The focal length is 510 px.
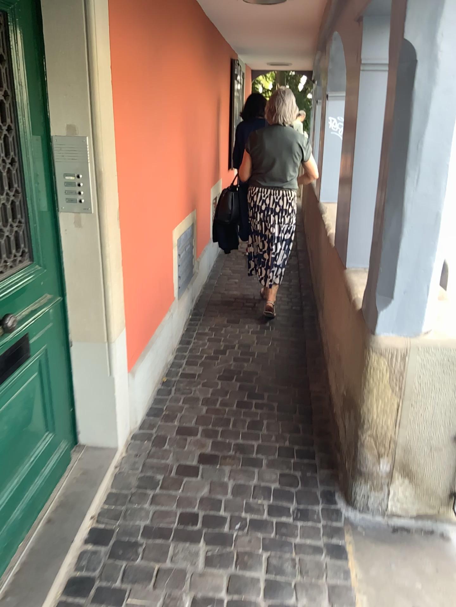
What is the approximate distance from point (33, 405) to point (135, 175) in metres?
1.07

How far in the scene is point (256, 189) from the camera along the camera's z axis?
375 centimetres

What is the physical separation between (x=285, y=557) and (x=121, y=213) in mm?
1463

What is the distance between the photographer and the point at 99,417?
2.26 m

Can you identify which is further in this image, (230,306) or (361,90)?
(230,306)

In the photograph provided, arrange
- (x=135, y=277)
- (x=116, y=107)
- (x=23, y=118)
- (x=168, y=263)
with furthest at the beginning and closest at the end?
(x=168, y=263) > (x=135, y=277) > (x=116, y=107) > (x=23, y=118)

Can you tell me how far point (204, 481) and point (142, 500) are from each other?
270 millimetres

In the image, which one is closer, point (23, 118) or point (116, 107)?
point (23, 118)

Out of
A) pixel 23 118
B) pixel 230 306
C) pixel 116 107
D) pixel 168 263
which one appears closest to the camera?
pixel 23 118

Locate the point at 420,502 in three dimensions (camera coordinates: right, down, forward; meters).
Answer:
(0.73, 0.78, 1.93)

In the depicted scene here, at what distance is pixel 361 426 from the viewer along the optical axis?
194 centimetres

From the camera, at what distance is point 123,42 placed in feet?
6.62

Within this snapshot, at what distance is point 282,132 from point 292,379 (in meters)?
1.79

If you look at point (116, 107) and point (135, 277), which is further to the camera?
point (135, 277)

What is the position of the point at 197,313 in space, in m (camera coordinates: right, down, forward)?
(-0.23, 0.12, 3.91)

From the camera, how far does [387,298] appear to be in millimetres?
1762

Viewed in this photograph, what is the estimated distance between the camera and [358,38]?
2318 mm

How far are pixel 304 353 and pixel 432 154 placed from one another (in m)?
1.96

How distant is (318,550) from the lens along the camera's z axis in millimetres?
1827

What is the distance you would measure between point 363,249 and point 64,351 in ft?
5.08

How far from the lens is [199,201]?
4488 millimetres

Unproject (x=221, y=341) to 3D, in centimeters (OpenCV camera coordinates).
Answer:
(-4, 30, 345)

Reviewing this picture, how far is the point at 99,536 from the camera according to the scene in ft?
6.05
